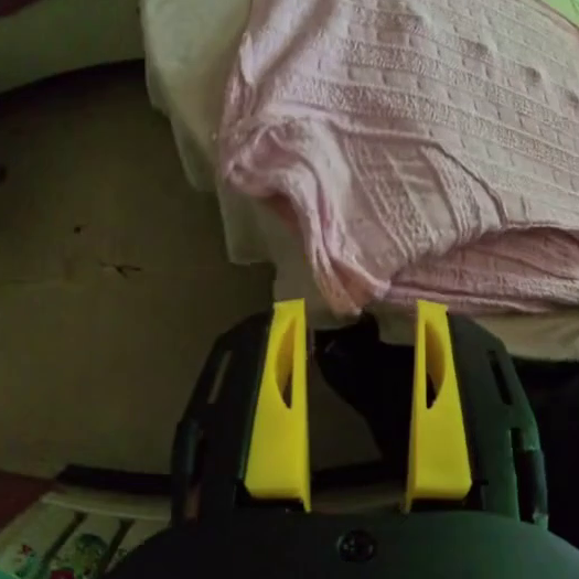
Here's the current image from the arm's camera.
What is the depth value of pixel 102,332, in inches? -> 37.4 inches
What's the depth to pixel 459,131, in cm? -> 24.7 centimetres
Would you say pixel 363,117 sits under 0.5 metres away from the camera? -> yes
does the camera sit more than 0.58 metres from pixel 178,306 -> yes
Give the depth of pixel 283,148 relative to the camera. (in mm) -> 227 millimetres
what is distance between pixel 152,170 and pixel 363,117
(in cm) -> 96.4 centimetres
